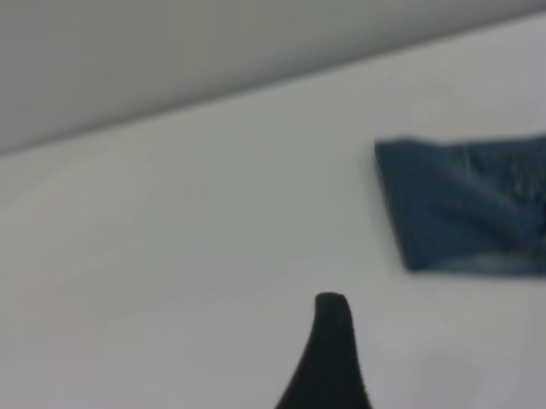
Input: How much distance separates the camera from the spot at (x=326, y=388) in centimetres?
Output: 8.6 centimeters.
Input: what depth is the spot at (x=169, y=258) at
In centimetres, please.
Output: 55.3 centimeters.
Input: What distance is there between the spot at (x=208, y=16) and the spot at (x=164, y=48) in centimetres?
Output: 6.4 centimeters.
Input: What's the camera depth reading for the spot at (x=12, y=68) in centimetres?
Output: 57.6 centimeters.
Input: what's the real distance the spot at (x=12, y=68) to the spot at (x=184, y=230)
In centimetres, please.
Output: 25.8 centimeters.
